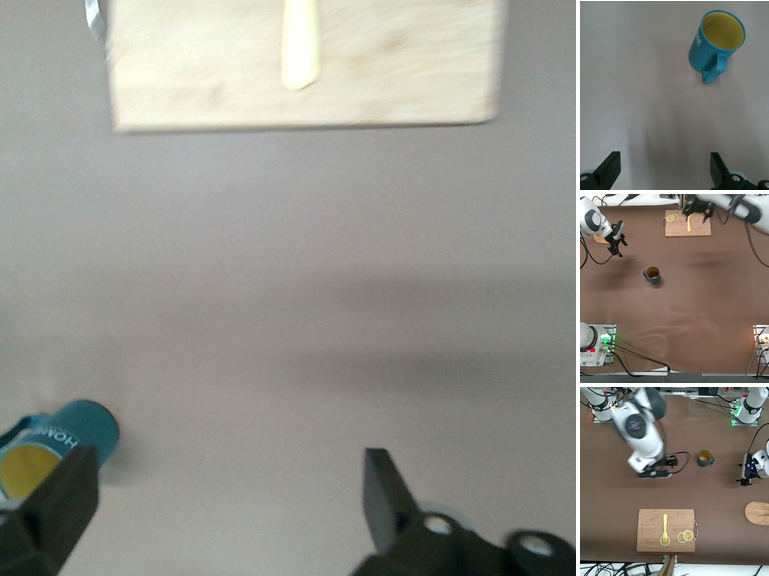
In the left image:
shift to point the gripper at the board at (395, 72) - 0.121 m to the right, 0.216 m up
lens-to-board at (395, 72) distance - 0.387 m
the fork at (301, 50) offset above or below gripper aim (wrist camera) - 0.234 m up
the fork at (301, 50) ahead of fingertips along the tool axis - 0.253 m
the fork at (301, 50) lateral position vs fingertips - 0.042 m to the right
